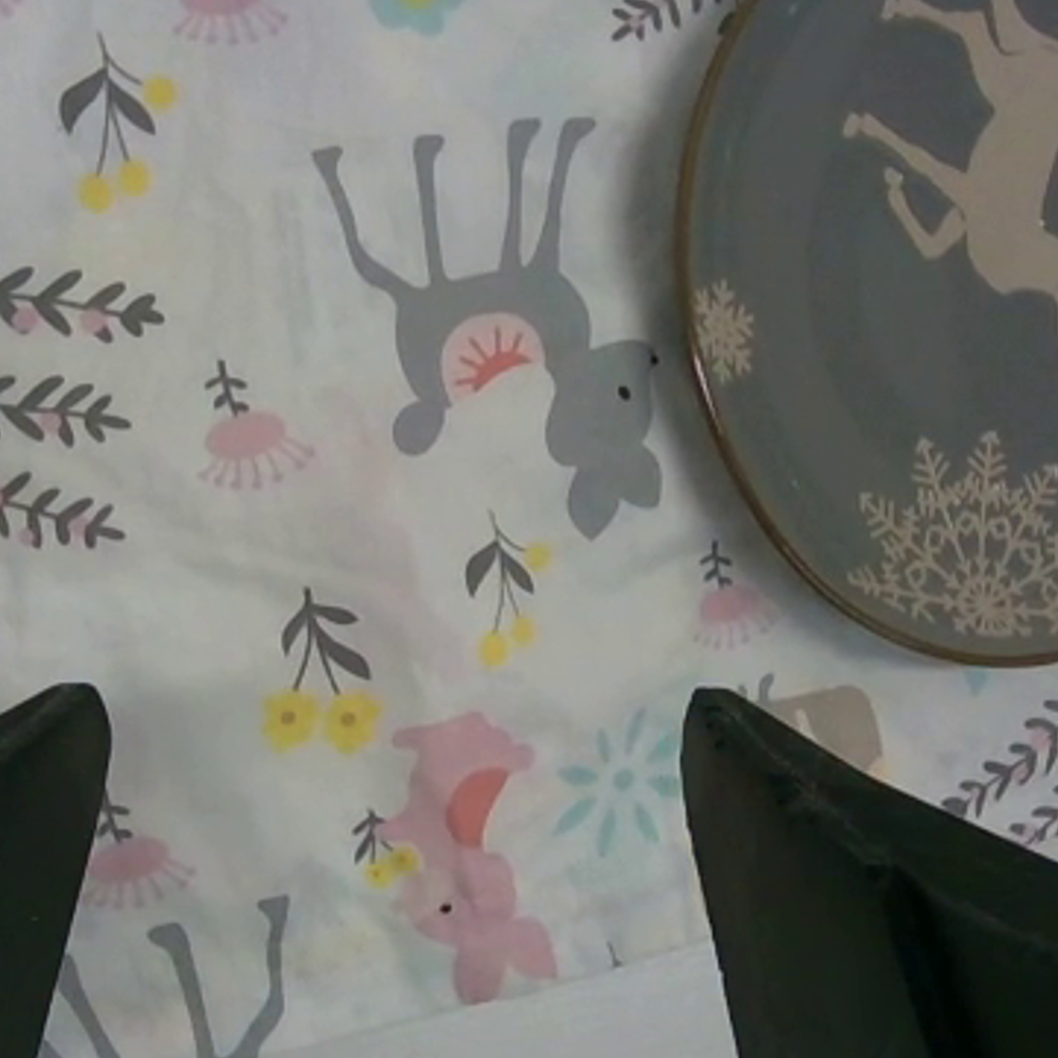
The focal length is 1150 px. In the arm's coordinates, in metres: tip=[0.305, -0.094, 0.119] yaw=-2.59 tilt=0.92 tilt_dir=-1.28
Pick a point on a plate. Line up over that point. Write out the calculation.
Plate: pixel (994, 247)
Going straight down, the gripper lands at: (249, 653)
Offset right in the picture ≈ 0.206 m
Offset up in the picture ≈ 0.107 m
Picture right, in the arm's axes = (cos(yaw), sin(yaw)) = (cos(-2.59), sin(-2.59)) = (-0.852, -0.524)
Picture up, in the arm's axes = (-sin(yaw), cos(yaw)) = (0.524, -0.852)
Move = offset right × picture right + offset up × picture up = 0.206 × (-0.852, -0.524) + 0.107 × (0.524, -0.852) = (-0.119, -0.199) m
Target = tip + move = (0.305, -0.094) + (-0.119, -0.199) = (0.186, -0.293) m
Distance to move = √((-0.119)² + (-0.199)²) = 0.232 m
Lined up already (within 0.02 m)? 0.232 ≥ 0.02, so no
